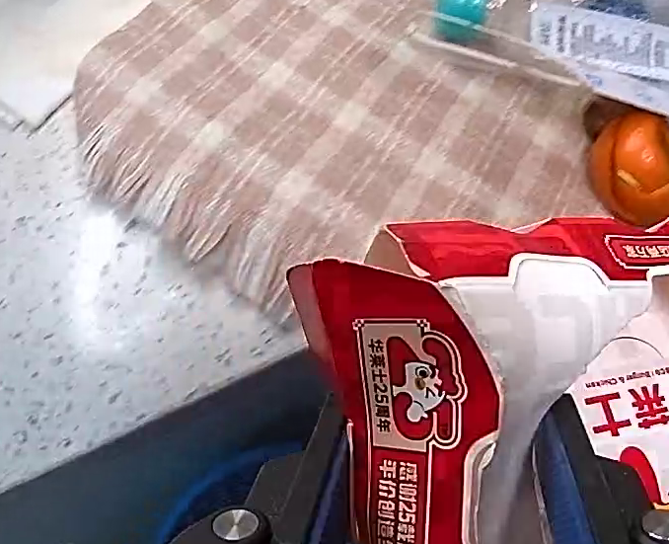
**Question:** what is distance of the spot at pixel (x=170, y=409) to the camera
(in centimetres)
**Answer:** around 20.4 cm

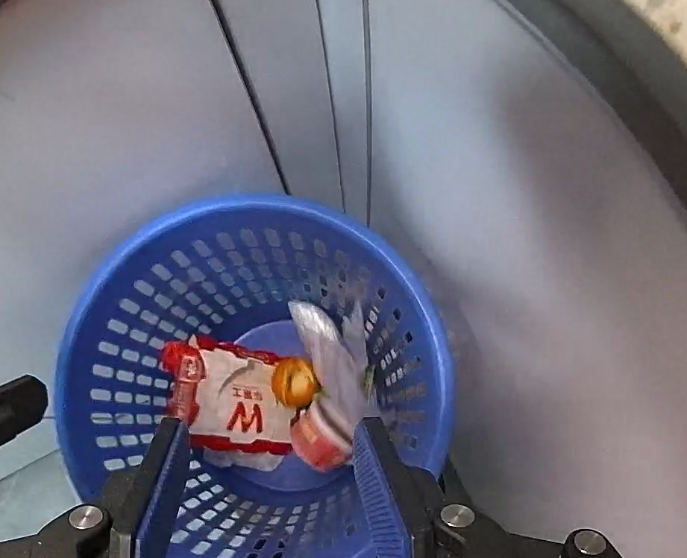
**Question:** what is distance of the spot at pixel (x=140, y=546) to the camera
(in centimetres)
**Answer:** around 6.1 cm

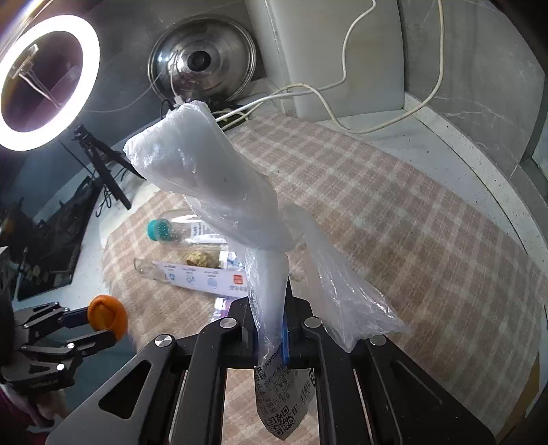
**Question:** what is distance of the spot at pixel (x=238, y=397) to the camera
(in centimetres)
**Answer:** around 14.5 cm

